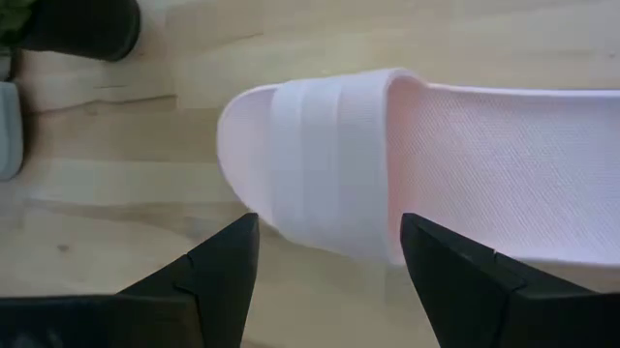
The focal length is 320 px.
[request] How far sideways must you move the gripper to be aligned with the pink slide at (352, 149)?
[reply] right 1.1 centimeters
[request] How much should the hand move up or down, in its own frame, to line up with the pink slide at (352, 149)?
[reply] up 1.1 centimeters
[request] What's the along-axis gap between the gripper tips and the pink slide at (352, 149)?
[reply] 5.6 centimeters
